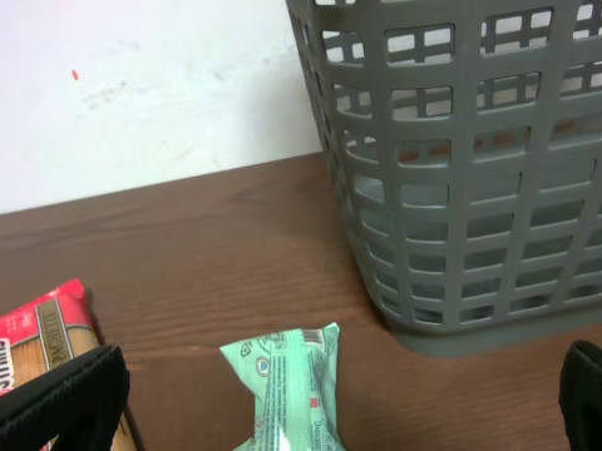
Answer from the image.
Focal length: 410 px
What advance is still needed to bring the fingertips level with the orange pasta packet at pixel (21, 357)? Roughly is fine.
Roughly 6 in ahead of the tips.
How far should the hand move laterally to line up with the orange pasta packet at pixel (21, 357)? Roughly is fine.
8 in to the left, approximately.
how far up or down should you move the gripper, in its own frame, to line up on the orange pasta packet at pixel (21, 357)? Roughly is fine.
It's 6 in down.
